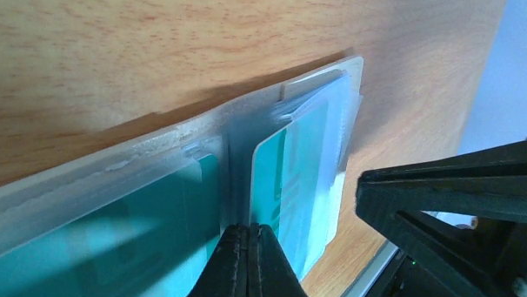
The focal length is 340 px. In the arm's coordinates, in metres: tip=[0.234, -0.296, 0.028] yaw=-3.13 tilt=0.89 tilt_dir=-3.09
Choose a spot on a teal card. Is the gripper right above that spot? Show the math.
Teal card: pixel (114, 271)
Where the gripper would land: (215, 223)
Error right in the picture ≈ -0.032 m
Error up in the picture ≈ 0.005 m (measured parallel to the ground, though from here the point appears below the landing spot)
Picture right, in the arm's axes = (cos(yaw), sin(yaw)) = (cos(-3.13), sin(-3.13)) = (-1.000, -0.012)
Picture up, in the arm's axes = (-sin(yaw), cos(yaw)) = (0.012, -1.000)
Move = error right × picture right + error up × picture up = -0.032 × (-1.000, -0.012) + 0.005 × (0.012, -1.000) = (0.032, -0.005) m
Target = tip + move = (0.234, -0.296) + (0.032, -0.005) = (0.266, -0.301) m
Length of the move = √(0.032² + (-0.005)²) = 0.032 m
Lined up (within 0.02 m)? 0.032 ≥ 0.02, so no
